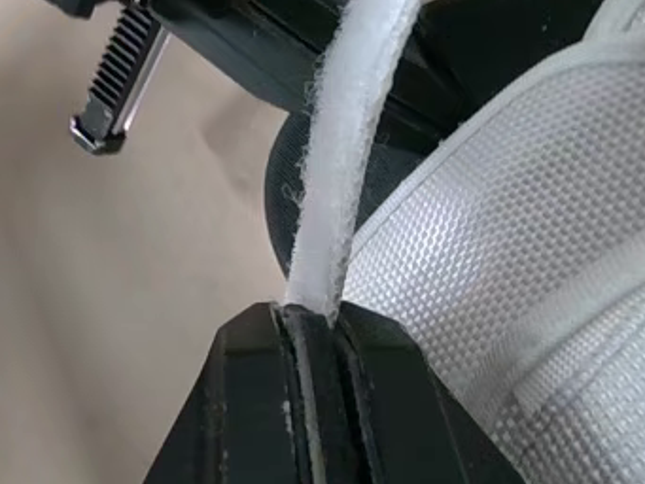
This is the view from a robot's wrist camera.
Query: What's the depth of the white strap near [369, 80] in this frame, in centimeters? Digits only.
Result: 9.0
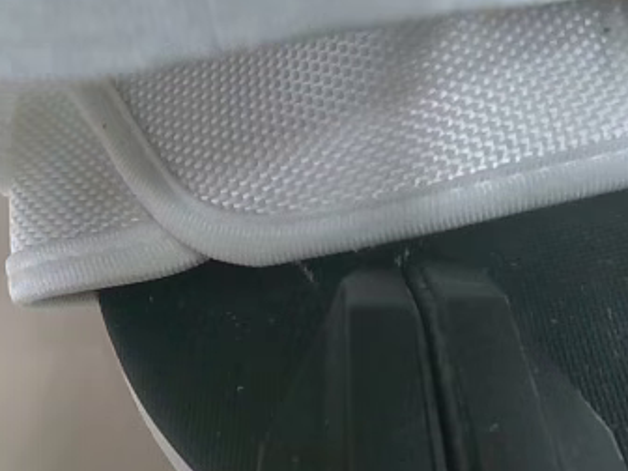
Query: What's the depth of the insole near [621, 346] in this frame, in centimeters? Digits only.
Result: 9.5
